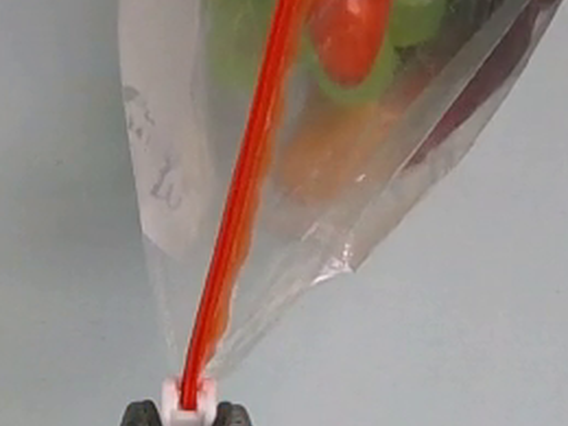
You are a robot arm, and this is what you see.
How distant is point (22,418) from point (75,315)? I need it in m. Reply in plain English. Straight-line distance, point (75,315) to point (22,418): 0.045 m.
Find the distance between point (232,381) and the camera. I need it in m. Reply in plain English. From the viewpoint of this photo, point (232,381) is 0.322 m away.
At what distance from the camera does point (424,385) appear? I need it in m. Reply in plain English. From the viewpoint of this photo, point (424,385) is 0.327 m away.
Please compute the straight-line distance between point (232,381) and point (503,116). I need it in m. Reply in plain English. The estimated distance from point (503,116) to point (232,381) is 0.143 m.
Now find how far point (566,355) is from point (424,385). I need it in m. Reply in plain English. The real-world distance between point (424,385) and point (566,355) is approximately 0.055 m.
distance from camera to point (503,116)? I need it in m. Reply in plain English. Point (503,116) has a depth from the camera of 0.336 m.
